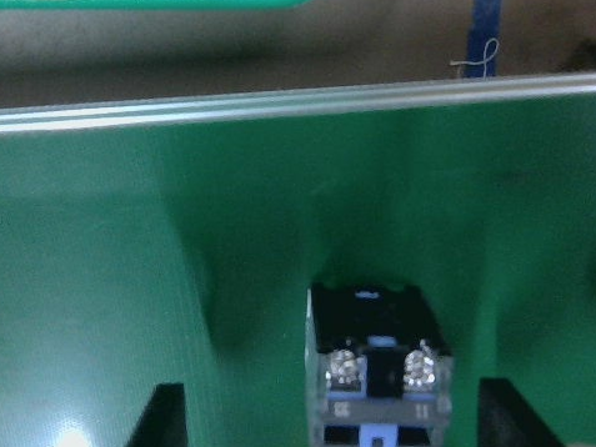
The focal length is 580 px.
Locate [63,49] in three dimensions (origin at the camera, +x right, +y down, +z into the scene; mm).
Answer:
(-79, -59, 192)

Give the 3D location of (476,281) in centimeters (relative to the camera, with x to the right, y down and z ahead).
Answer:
(4.6, 1.5, 15.1)

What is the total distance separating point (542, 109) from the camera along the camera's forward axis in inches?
5.26

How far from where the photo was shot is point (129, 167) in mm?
138

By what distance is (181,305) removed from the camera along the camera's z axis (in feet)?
0.501

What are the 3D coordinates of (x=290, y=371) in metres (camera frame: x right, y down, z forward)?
(-0.002, 0.040, 0.161)

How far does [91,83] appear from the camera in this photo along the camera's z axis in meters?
0.197

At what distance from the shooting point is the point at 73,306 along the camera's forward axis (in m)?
0.152

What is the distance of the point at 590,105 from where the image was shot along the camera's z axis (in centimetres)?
13.3

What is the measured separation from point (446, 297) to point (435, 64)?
86 mm

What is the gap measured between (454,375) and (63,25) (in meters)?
0.164

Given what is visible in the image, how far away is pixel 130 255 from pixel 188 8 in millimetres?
73

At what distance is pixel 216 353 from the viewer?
0.159 meters

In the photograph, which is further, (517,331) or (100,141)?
(517,331)

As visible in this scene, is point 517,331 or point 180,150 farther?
point 517,331

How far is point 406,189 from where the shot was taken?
14.1cm

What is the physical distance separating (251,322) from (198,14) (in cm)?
10.3

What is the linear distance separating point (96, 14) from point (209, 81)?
42 millimetres

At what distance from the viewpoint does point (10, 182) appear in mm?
138

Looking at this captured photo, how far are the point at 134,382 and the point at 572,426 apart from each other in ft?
0.409

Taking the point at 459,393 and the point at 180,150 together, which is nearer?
the point at 180,150
